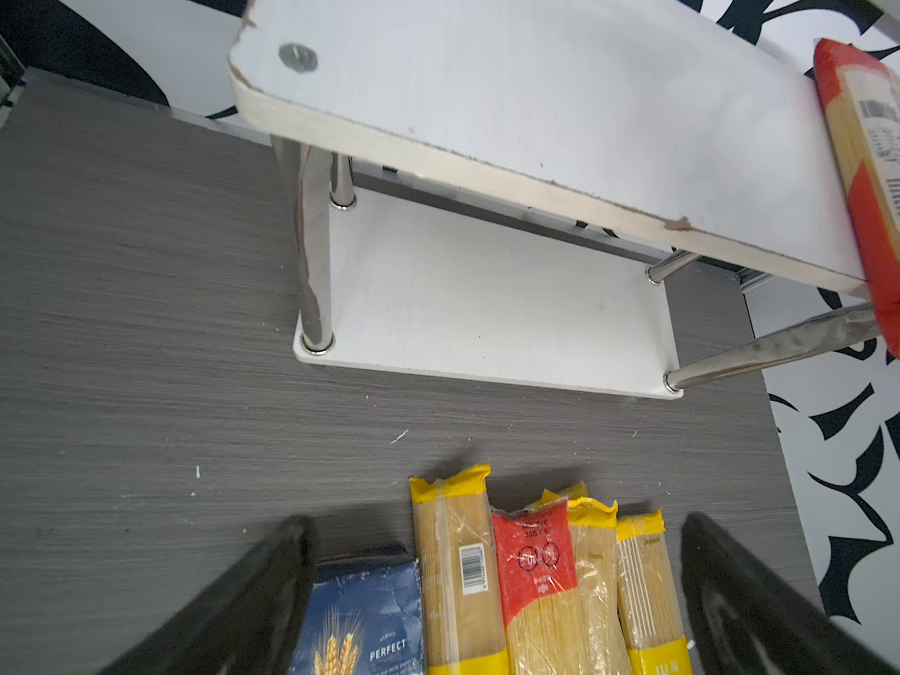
Prompt: For the yellow spaghetti bag near [451, 509], what's the left/right correction for the gripper?
Options: 40 mm to the left | 40 mm to the right
Response: 40 mm to the left

Prompt: Does the white label near [474, 566] appear on the left or right relative to the tool tip?
Options: right | left
Response: left

Prompt: In the hand cam, gripper up or down to aim squarely at the white label near [474, 566]?
Options: up | down
Response: down

Prompt: What planar move lines the claw up with the red pack near [860, 90], no forward motion?
Options: 280 mm to the right; 108 mm up | 280 mm to the left; 108 mm up | 280 mm to the left; 108 mm down | 280 mm to the right; 108 mm down
Response: 280 mm to the right; 108 mm up

Prompt: Determine the axial distance between the fingertips and the yellow spaghetti bag near [451, 509].
Options: 128 mm | 205 mm
Response: 205 mm

Prompt: How far past the fingertips, in the pointing direction, is the red pack near [860, 90]?
Options: 1111 mm | 544 mm | 267 mm
Response: 267 mm

